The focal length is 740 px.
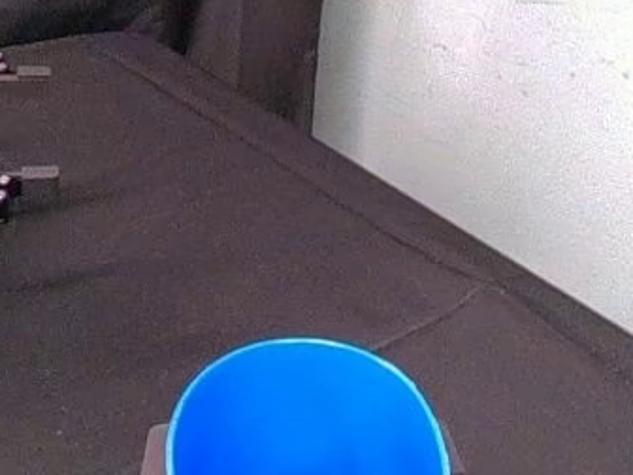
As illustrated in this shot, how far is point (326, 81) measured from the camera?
3.451ft

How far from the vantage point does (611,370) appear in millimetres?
419

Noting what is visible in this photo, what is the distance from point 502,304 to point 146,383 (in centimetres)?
21.8

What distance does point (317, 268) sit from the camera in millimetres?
479

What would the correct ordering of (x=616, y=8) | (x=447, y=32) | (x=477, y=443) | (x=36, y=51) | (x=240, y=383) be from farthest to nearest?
(x=447, y=32)
(x=36, y=51)
(x=616, y=8)
(x=477, y=443)
(x=240, y=383)

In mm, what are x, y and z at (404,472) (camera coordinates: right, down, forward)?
(20, 54, 175)

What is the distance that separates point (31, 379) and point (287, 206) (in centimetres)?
22.9

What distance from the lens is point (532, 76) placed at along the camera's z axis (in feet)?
2.524

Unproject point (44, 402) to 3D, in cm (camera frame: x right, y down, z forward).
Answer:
(-13.7, 8.3, 36.6)

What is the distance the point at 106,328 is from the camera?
416 mm

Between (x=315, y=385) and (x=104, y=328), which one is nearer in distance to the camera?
(x=315, y=385)

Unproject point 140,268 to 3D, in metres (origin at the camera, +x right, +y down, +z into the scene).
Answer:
(-0.112, 0.020, 0.465)

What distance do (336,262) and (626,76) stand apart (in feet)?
1.210

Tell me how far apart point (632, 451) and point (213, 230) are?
28.2 cm

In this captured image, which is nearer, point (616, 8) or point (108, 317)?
point (108, 317)

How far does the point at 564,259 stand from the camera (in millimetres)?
801

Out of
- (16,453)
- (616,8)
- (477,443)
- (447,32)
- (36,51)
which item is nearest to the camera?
(16,453)

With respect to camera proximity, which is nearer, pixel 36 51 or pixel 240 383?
pixel 240 383

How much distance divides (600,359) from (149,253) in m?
0.276

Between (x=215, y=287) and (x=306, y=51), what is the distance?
0.471m

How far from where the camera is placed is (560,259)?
31.72 inches

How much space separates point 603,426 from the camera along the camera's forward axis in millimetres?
383

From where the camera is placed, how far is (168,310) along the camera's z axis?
0.435 meters
